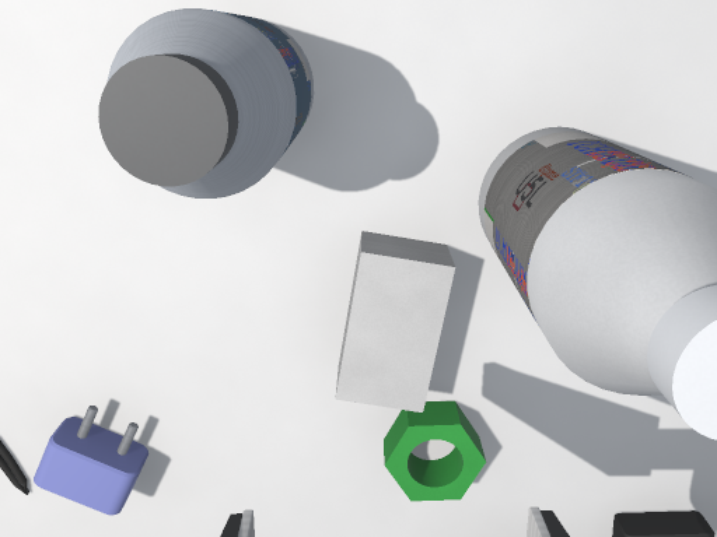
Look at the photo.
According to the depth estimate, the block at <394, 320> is 26 centimetres from the camera.
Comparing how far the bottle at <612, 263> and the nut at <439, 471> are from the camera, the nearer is the bottle.
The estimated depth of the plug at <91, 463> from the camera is 29 centimetres.
